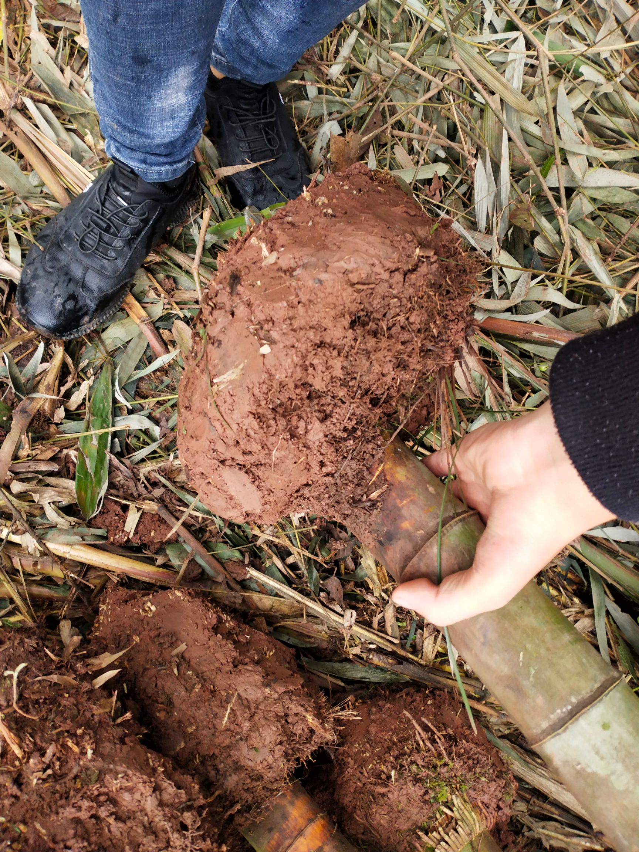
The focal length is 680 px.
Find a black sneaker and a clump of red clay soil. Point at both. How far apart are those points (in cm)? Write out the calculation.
Black sneaker: pixel (97, 249), depth ≈ 73.6 cm
Clump of red clay soil: pixel (321, 350), depth ≈ 48.6 cm
Offset across the image ≈ 27.6 cm
Depth offset = 73.6 - 48.6 = 25.0 cm
Straight-line distance = √(offset across the image² + depth offset²) = √(27.6² + 25.0²) = 37.2 cm
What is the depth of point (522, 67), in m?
0.760
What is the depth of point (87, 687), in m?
0.565
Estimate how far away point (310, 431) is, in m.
0.515
